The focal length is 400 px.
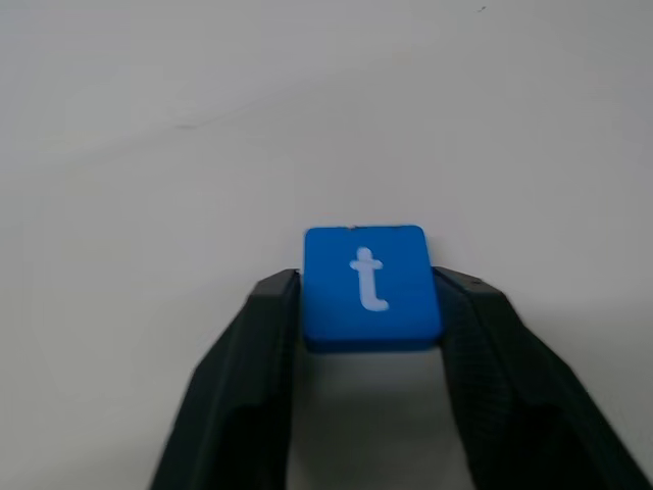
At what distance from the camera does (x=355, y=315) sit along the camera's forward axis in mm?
89

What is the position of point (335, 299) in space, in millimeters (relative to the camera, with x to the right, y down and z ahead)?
(3, 13, 91)

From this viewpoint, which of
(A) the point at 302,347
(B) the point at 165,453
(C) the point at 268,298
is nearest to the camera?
(B) the point at 165,453

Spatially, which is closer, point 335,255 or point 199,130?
point 335,255

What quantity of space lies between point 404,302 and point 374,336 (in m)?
0.01

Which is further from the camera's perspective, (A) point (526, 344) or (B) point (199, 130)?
(B) point (199, 130)

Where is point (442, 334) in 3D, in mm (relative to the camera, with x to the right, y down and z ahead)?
(26, 19, 87)

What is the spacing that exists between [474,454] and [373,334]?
2.9 centimetres

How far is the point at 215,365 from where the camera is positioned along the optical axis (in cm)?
6.6

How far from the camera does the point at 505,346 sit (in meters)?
0.07

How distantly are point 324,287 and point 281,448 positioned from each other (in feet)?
0.12

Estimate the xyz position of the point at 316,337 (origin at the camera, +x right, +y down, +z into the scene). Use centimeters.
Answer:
(-0.1, 2.0, 8.7)

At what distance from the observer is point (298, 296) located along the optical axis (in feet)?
0.30

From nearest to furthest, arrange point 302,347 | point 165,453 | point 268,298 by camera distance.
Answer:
point 165,453 < point 268,298 < point 302,347

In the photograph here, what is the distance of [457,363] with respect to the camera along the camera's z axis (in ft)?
0.26

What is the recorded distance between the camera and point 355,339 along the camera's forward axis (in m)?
0.09

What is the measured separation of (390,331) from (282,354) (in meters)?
0.03

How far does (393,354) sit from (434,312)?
0.02 meters

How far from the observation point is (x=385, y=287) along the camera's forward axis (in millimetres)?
92

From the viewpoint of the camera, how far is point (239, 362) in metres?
0.06

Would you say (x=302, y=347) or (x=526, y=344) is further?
(x=302, y=347)

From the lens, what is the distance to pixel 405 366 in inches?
4.01

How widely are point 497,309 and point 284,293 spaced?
40mm
